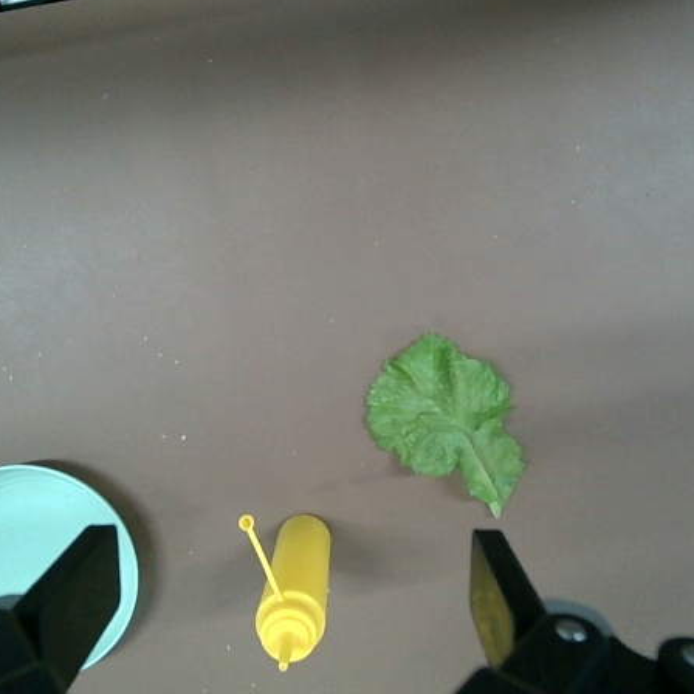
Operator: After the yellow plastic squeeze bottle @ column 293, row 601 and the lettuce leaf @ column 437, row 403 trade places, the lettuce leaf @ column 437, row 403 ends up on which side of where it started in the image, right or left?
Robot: left
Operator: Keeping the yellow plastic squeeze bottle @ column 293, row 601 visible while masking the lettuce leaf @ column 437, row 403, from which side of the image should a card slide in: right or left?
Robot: right
